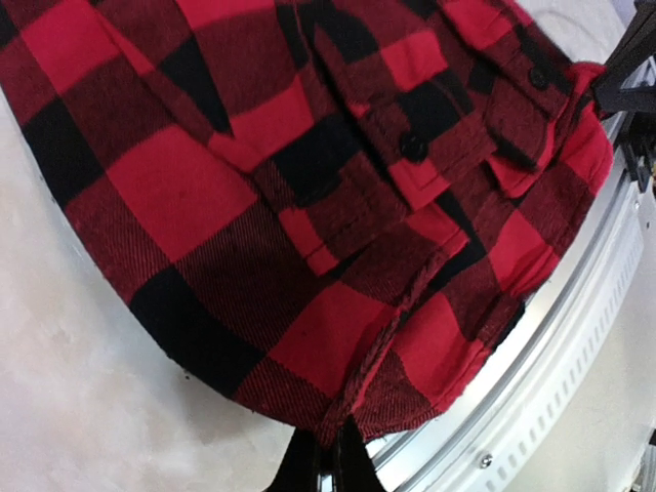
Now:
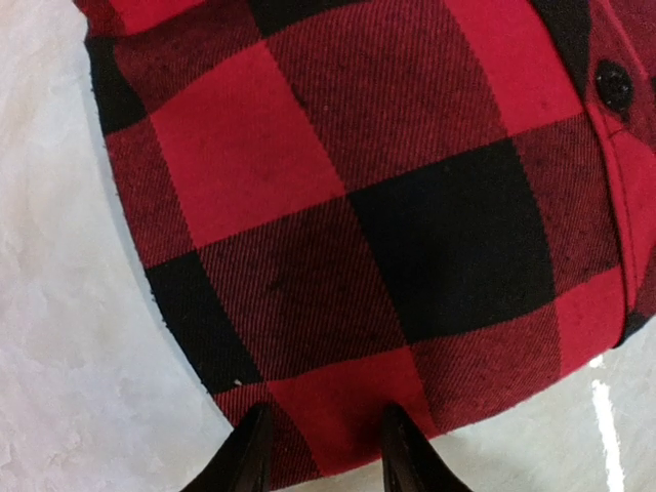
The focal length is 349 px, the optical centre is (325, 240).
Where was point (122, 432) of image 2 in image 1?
out of view
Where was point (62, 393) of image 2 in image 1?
out of view
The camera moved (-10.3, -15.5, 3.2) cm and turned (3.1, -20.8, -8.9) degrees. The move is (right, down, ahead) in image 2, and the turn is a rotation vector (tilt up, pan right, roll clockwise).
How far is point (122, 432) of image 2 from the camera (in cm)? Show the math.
Match in image 1: out of view, so can't triangulate
Depth by eye ≈ 9.7 cm
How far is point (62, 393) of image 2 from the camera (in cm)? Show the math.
Match in image 1: out of view, so can't triangulate
Depth by eye ≈ 9.8 cm
